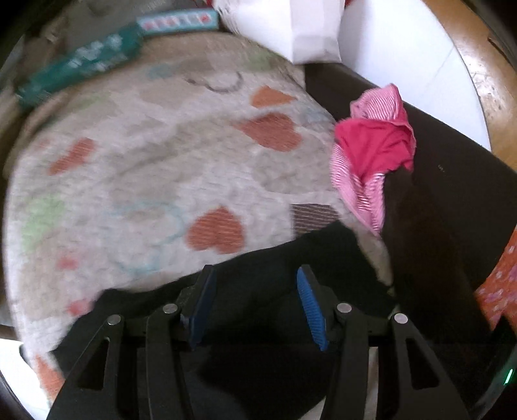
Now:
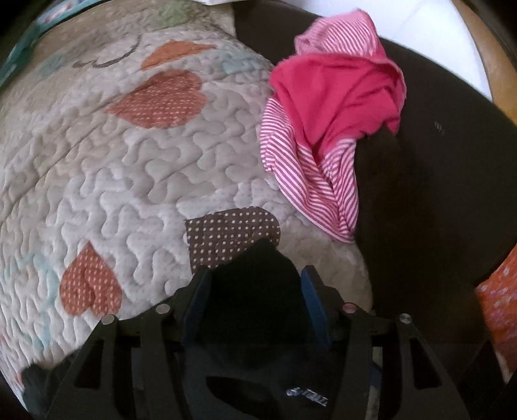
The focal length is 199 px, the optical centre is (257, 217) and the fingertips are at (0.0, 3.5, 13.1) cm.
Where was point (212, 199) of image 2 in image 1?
[306, 196]
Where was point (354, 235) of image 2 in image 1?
[381, 231]
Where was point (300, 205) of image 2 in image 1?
[352, 209]
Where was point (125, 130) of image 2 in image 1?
[251, 144]
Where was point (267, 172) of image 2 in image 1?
[334, 187]
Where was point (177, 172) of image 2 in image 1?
[285, 177]
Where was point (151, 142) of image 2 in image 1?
[269, 156]
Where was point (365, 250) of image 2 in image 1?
[387, 241]
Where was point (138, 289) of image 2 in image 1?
[258, 237]
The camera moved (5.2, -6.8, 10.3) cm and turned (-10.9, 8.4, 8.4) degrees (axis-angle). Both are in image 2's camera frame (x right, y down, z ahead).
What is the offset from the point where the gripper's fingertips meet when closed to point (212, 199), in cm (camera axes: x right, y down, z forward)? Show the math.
In image 1: (306, 196)
Lens distortion: small
Without the rotation = (306, 196) rotated by (10.9, -8.4, -8.4) degrees = (271, 152)
Parallax in x = 271 - 212 = 59 px
Pixels from centre = 271 - 257 = 14 px
Depth = (focal length × move right - pixels from centre × move ahead) / parallax = (199 × 5.2 - 14 × 10.3) / 59 = (1034.8 - 144.2) / 59 = 890.6 / 59 = 15.1 cm
Right of the camera = (x - centre x) × depth / focal length = (212 - 257) × 15.1 / 199 = -3.4 cm
Down from the camera = (y - centre y) × depth / focal length = (199 - 217) × 15.1 / 199 = -1.4 cm
Offset = (right, down, depth) - fingertips = (-3.4, -1.4, 15.1) - (0.0, 3.5, 13.1) = (-3.4, -4.9, 2.0) cm
Between the fingers? no
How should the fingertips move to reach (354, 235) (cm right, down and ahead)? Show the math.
In image 1: (381, 231)
Lens distortion: noticeable, but triangulation still works here
Without the rotation = (381, 231) rotated by (10.9, -8.4, -8.4) degrees = (343, 178)
Parallax in y = 178 - 235 = -57 px
Pixels from centre = 178 - 217 = -39 px
Depth = (focal length × move down - pixels from centre × move ahead) / parallax = (199 × (-6.8) - (-39) × 10.3) / (-57) = (-1353.2 - (-401.7)) / (-57) = -951.5 / (-57) = 16.7 cm
Right of the camera ≈ 9.0 cm
Down from the camera ≈ 1.6 cm
Offset = (right, down, depth) - fingertips = (9.0, 1.6, 16.7) - (0.0, 3.5, 13.1) = (9.0, -1.9, 3.6) cm
Between the fingers? no
